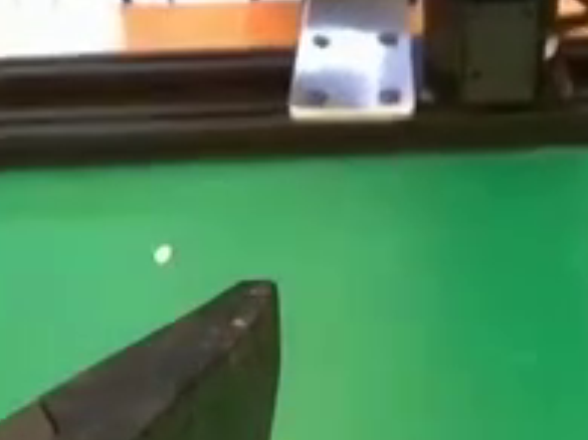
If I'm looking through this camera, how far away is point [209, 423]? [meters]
0.080 meters.
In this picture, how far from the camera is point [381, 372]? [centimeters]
The depth is 29.5 centimeters.
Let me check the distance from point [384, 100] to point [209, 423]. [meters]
Best guess: 0.330 meters.
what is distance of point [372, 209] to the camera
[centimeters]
Approximately 36.8 centimeters.
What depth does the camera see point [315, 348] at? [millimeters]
308 millimeters from the camera.
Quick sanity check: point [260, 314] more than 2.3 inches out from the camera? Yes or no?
yes
